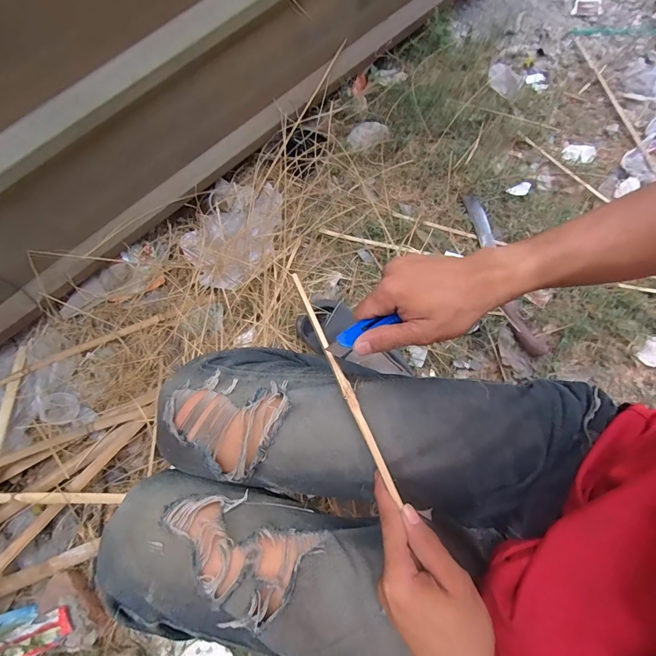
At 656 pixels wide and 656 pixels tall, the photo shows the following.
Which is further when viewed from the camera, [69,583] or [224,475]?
[69,583]

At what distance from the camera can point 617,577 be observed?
30.5 cm

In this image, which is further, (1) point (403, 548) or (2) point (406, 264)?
(2) point (406, 264)

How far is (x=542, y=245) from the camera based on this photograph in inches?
13.08

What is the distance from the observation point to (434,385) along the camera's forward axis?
400 mm

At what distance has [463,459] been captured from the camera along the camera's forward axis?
36.8 centimetres

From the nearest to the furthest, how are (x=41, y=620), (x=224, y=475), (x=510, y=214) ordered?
(x=224, y=475), (x=41, y=620), (x=510, y=214)

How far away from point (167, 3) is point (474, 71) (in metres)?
0.782

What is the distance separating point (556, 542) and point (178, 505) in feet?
1.081

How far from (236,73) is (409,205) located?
1.616ft

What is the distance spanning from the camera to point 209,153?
91.1 cm

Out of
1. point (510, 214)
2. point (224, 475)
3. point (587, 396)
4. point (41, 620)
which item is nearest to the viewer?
point (224, 475)

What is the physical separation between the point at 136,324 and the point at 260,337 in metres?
0.303

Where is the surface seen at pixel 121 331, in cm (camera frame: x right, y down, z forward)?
(-47.2, 0.9, 85.8)

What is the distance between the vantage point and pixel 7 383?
828mm

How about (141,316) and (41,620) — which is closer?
(41,620)

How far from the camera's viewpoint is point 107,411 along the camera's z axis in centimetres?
79.8

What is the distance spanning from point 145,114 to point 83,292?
1.369ft

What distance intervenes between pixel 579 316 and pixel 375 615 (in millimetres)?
709

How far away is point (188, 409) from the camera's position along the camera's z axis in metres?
0.338

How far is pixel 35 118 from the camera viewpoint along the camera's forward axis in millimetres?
634

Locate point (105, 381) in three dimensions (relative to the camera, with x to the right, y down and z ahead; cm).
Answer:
(-48.6, 11.7, 82.2)

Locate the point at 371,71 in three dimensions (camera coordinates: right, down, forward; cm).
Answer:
(11.7, -68.3, 100.2)
